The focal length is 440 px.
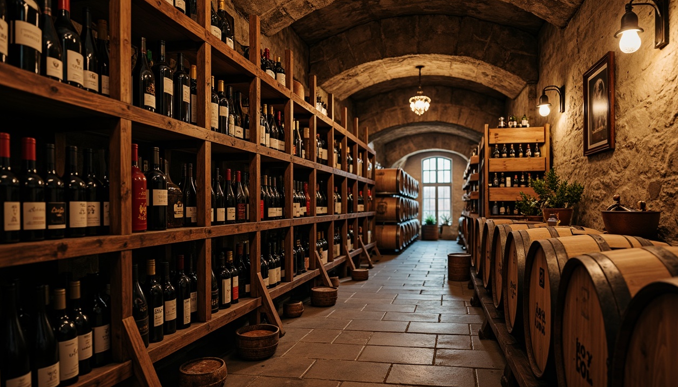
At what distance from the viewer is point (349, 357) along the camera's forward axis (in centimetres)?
283

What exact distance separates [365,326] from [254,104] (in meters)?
1.98

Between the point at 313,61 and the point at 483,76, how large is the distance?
3179 millimetres

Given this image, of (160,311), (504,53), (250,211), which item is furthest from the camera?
(504,53)

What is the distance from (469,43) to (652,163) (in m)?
4.70

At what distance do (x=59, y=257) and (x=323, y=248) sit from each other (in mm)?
4037

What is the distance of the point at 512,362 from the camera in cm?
202

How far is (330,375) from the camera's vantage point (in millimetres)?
2526

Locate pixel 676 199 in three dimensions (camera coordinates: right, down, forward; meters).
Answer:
(2.10, 0.04, 2.68)

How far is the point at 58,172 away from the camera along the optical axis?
84.9 inches

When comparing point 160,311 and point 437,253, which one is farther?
point 437,253

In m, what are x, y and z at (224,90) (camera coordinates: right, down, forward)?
(-0.90, -0.81, 3.44)

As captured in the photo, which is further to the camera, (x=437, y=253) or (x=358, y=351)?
(x=437, y=253)

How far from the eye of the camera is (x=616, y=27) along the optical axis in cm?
365

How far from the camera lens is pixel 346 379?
97.2 inches

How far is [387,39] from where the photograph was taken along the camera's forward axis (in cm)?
725

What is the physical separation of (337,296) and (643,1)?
3596 millimetres

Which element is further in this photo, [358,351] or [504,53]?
[504,53]

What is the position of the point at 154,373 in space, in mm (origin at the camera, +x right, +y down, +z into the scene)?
(-838, 817, 1995)

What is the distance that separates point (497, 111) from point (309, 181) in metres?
6.72

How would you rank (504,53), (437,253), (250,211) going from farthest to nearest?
1. (437,253)
2. (504,53)
3. (250,211)

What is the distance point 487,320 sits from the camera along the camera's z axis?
3.22 metres

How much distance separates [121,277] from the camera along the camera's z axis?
1.93 meters
